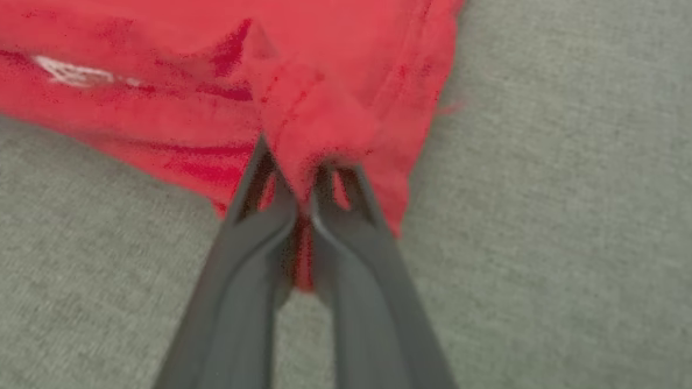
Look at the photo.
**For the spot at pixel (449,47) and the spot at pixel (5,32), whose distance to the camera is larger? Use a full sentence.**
When the spot at pixel (449,47) and the spot at pixel (5,32) are compared by camera distance, the farther is the spot at pixel (449,47).

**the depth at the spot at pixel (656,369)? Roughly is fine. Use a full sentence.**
The range from the camera to the spot at pixel (656,369) is 15 cm.

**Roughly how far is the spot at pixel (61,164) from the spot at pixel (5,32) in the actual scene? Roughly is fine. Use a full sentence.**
The spot at pixel (61,164) and the spot at pixel (5,32) are 4 cm apart.

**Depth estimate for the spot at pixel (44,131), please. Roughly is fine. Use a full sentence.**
The image puts the spot at pixel (44,131) at a depth of 17 cm.

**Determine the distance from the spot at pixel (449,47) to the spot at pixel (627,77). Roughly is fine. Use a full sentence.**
The distance from the spot at pixel (449,47) to the spot at pixel (627,77) is 6 cm.

